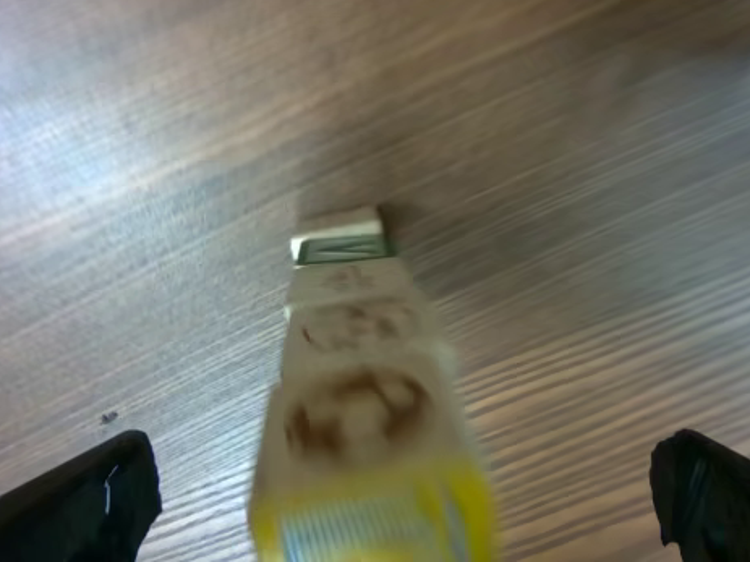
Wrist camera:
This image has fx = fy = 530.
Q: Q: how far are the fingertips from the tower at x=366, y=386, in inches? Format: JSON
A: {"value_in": 0.9}
